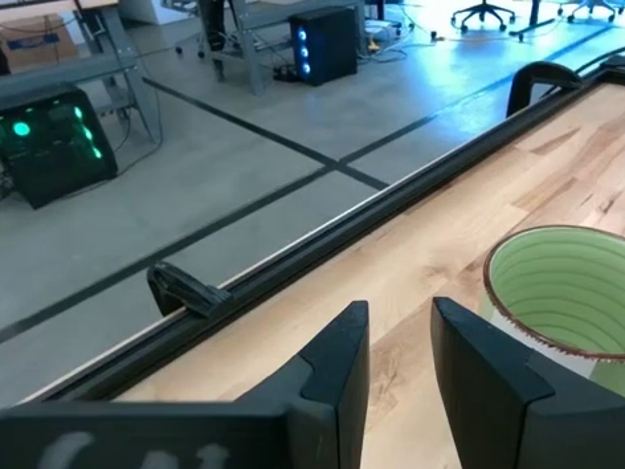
Along the approach direction, how far is the green mug past the fingertips, in centimetres? Just the number. Answer: 11.2
Along the approach direction, how far is the black frame rail past the fingertips, in centimetres? Just the number. Answer: 13.6
What's the left-right separation from the fingertips to the black frame rail, in centimetres? Answer: left: 17.5
